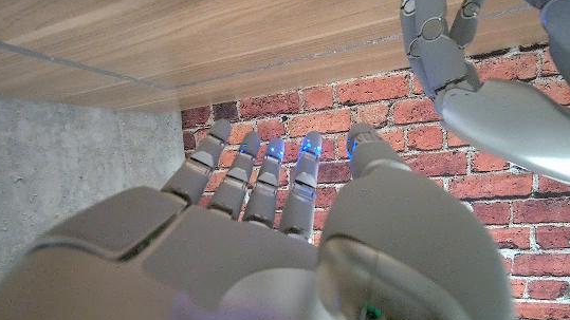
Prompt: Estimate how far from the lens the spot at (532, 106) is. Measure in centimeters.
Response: 14.7 centimeters

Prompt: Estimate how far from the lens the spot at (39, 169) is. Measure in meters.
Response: 0.470 meters

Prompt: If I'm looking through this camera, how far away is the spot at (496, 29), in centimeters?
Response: 43.9 centimeters

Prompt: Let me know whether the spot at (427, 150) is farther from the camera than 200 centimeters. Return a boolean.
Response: false

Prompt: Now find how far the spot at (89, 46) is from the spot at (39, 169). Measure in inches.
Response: 14.0 inches

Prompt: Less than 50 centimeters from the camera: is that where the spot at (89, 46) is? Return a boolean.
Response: true

